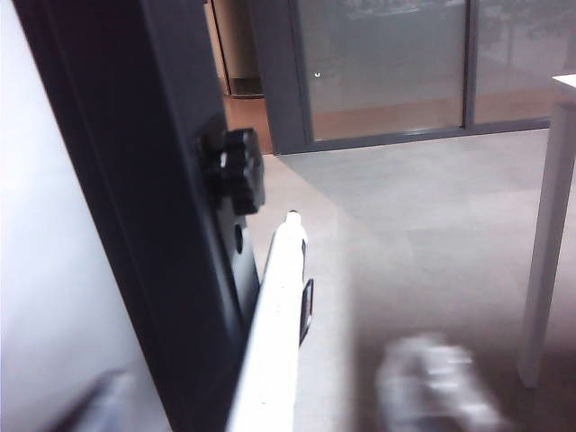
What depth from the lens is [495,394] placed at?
109.4 cm

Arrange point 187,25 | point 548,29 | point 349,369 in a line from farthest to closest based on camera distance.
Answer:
point 548,29 > point 349,369 > point 187,25

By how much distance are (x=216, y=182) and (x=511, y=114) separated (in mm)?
2842

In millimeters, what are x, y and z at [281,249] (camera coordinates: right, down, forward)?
(-5, 13, 156)

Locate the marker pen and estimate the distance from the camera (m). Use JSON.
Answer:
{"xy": [274, 314], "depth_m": 0.123}

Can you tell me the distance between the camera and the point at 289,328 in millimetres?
120

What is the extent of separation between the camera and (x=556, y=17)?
226.1cm

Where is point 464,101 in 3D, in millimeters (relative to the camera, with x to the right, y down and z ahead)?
(1041, -689, 2495)

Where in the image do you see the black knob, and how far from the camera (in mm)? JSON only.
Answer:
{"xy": [238, 170], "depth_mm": 102}

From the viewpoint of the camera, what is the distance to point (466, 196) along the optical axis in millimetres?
2021

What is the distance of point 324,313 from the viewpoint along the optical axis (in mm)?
1442

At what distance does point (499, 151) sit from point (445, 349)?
5.475 ft

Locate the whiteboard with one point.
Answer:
(44, 271)

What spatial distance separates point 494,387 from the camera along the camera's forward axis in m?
1.114

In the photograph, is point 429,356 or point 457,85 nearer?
point 429,356

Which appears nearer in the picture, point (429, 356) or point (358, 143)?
point (429, 356)

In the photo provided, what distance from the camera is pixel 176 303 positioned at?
0.114m

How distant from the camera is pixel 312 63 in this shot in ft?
7.968

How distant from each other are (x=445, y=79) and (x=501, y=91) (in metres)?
0.347

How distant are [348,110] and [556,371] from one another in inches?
71.79
